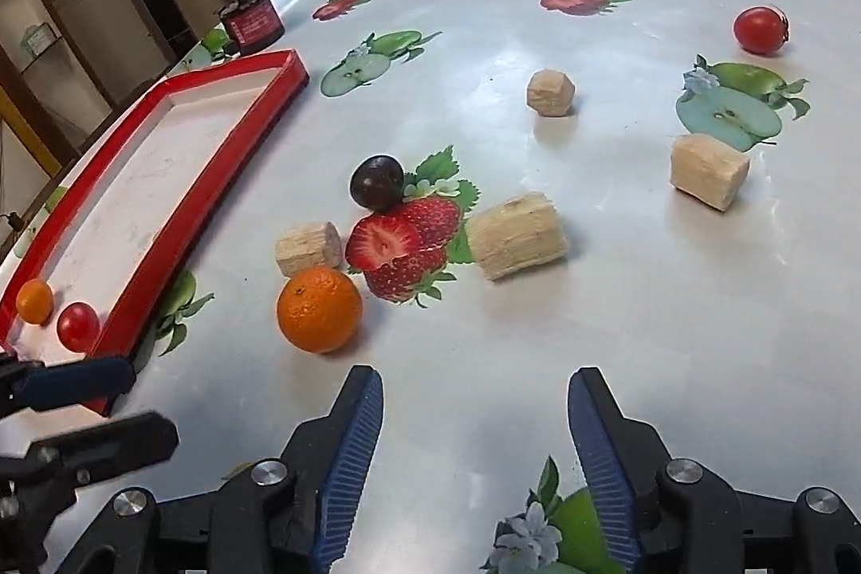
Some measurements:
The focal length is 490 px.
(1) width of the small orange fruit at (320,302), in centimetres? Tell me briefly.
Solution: 3.5 cm wide.
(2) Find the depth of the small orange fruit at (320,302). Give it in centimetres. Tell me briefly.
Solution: Around 18.4 cm.
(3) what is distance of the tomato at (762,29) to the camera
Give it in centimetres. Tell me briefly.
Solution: Roughly 24.6 cm.
